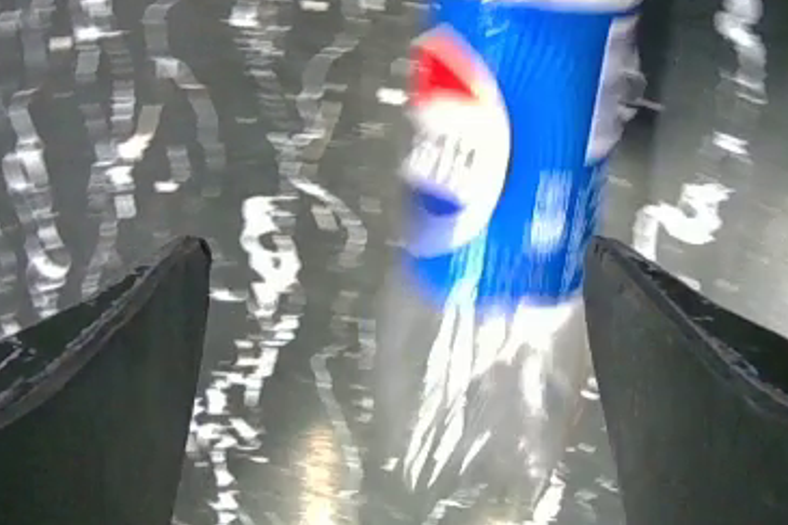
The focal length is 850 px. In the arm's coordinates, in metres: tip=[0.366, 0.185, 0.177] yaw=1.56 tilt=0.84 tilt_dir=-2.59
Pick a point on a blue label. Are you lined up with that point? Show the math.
Blue label: at (519, 81)
Going straight down, the gripper lands at: (571, 168)
Offset right in the image ≈ -0.011 m
Offset up in the image ≈ 0.024 m
Image right, in the arm's axes = (cos(yaw), sin(yaw)) = (cos(1.56), sin(1.56)) = (0.011, 1.000)
Image up, in the arm's axes = (-sin(yaw), cos(yaw)) = (-1.000, 0.011)
Move = offset right * image right + offset up * image up = -0.011 * (0.011, 1.000) + 0.024 * (-1.000, 0.011) = (-0.024, -0.011) m
Goal = tip + move = (0.366, 0.185) + (-0.024, -0.011) = (0.342, 0.174) m
Distance to move = sqrt((-0.024)^2 + (-0.011)^2) = 0.026 m
Lined up (within 0.02 m)? 0.026 >= 0.02, so no
